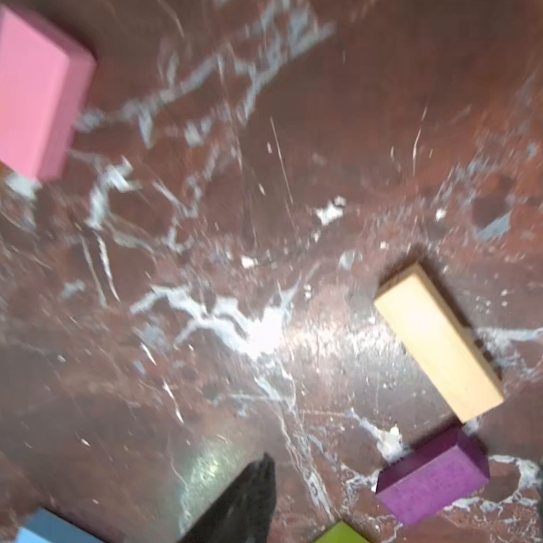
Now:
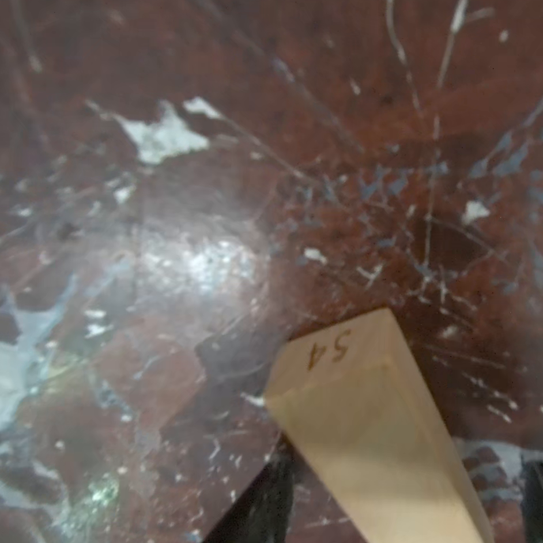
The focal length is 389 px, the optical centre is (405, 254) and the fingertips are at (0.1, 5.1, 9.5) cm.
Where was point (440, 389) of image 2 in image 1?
[450, 299]
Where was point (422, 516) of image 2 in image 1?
[452, 360]
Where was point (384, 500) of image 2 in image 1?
[431, 349]
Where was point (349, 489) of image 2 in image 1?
[413, 346]
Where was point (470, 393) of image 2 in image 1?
[465, 300]
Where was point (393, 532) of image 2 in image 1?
[440, 370]
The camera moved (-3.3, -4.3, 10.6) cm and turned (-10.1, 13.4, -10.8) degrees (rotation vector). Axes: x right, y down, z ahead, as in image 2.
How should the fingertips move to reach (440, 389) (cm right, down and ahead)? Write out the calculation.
In image 1: (450, 299)
Lens distortion: small
Corrected for the turn = (450, 299) rotated by (10.1, -13.4, 10.8) degrees = (356, 229)
Shift in y = 229 - 389 = -160 px
Pixels from centre = 229 - 254 = -25 px
Depth = (focal length * move down - pixels from centre * move ahead) / shift = (389 * (-4.3) - (-25) * 10.6) / (-160) = (-1672.7 - (-265)) / (-160) = -1407.7 / (-160) = 8.8 cm
Right of the camera ~ 0.8 cm
Down from the camera ~ 2.8 cm
From the fingertips = (right, down, depth) - fingertips = (0.8, 2.8, 8.8) - (0.1, 5.1, 9.5) = (0.7, -2.3, -0.7) cm
Would closing now pinch that exact spot? no
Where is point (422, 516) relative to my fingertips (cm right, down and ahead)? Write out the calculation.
In image 1: (452, 360)
Lens distortion: small
Corrected for the turn = (452, 360) rotated by (10.1, -13.4, 10.8) degrees = (347, 288)
Shift in y = 288 - 516 = -228 px
Pixels from centre = 288 - 254 = 34 px
Depth = (focal length * move down - pixels from centre * move ahead) / shift = (389 * (-4.3) - 34 * 10.6) / (-228) = (-1672.7 - 360.4) / (-228) = -2033.1 / (-228) = 8.9 cm
Right of the camera ~ 0.4 cm
Down from the camera ~ 5.6 cm
From the fingertips = (right, down, depth) - fingertips = (0.4, 5.6, 8.9) - (0.1, 5.1, 9.5) = (0.3, 0.5, -0.6) cm
Would closing now pinch that exact spot? yes
